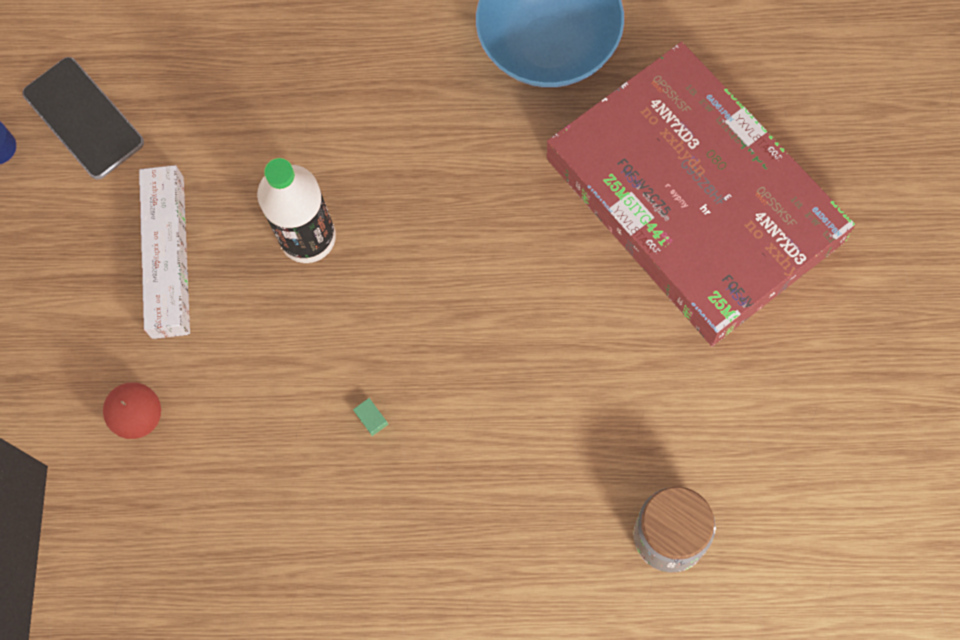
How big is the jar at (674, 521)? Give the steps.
Real span ≈ 8.9 cm
Edge pixels: (674, 487), (674, 571)
Span in the image = 571 − 487 = 84 px
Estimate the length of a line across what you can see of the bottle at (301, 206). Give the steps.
Real span ≈ 6.4 cm
Edge pixels: (269, 222), (322, 196)
Span in the image = √((322 − 269)² + (222 − 196)²) = 59 px
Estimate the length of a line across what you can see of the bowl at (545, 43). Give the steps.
Real span ≈ 16.3 cm
Edge pixels: (481, 43), (618, 43)
Span in the image = 618 − 481 = 137 px
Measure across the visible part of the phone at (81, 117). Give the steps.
Real span ≈ 7.7 cm
Edge pixels: (58, 138), (107, 97)
Span in the image = √((107 − 58)² + (138 − 97)²) = 64 px
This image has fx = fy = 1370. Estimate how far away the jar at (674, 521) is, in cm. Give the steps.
Depth = focal length × real span ÷ span in the image = 1370 × 8.9 ÷ 84 = 145.2 cm
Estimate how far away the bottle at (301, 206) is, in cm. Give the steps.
Depth = focal length × real span ÷ span in the image = 1370 × 6.4 ÷ 59 = 148.6 cm
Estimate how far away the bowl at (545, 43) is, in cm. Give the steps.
Depth = focal length × real span ÷ span in the image = 1370 × 16.3 ÷ 137 = 163.0 cm
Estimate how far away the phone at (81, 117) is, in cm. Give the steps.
Depth = focal length × real span ÷ span in the image = 1370 × 7.7 ÷ 64 = 164.8 cm
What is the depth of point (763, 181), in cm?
155.7
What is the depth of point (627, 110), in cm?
159.0
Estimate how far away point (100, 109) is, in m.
1.67
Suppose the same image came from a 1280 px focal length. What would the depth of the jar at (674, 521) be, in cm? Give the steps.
Depth = focal length × real span ÷ span in the image = 1280 × 8.9 ÷ 84 = 135.6 cm
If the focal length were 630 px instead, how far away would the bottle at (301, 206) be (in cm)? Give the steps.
Depth = focal length × real span ÷ span in the image = 630 × 6.4 ÷ 59 = 68.3 cm
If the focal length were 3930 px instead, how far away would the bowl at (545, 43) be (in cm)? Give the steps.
Depth = focal length × real span ÷ span in the image = 3930 × 16.3 ÷ 137 = 467.6 cm
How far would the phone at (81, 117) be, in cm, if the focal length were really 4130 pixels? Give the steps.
Depth = focal length × real span ÷ span in the image = 4130 × 7.7 ÷ 64 = 496.9 cm
